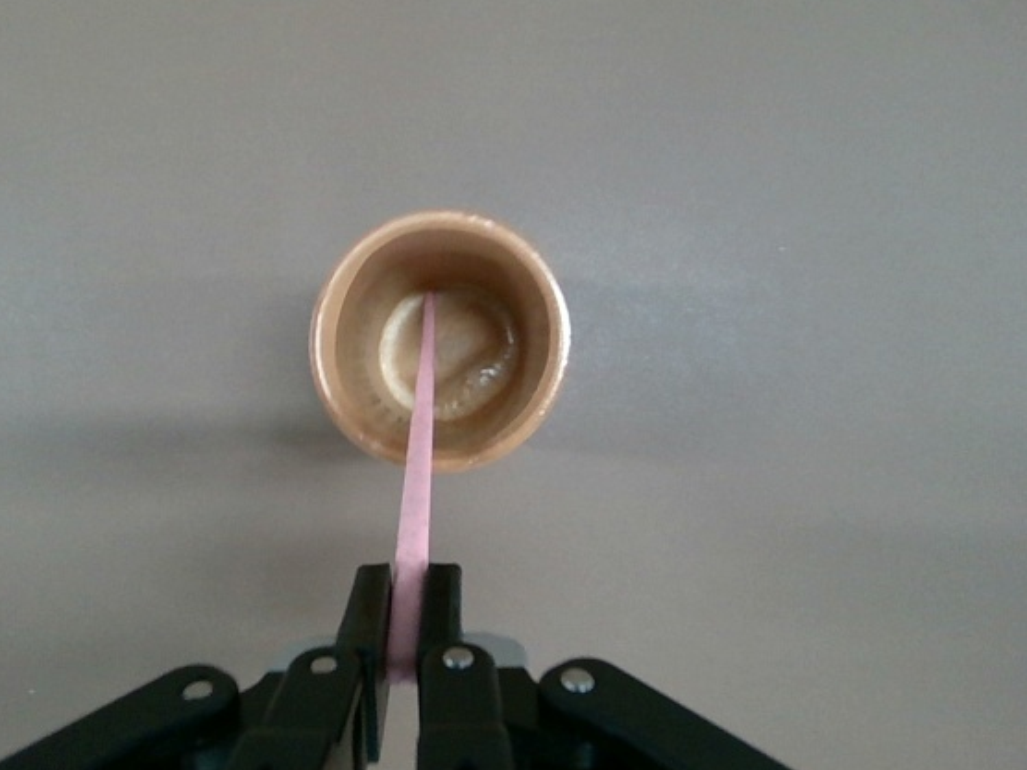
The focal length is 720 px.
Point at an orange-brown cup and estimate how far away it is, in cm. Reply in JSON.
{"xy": [501, 322], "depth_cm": 31.9}
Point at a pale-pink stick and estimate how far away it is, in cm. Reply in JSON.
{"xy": [410, 558], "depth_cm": 15.8}
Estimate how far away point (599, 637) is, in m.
0.339
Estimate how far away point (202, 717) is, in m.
0.104
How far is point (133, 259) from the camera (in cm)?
34.7
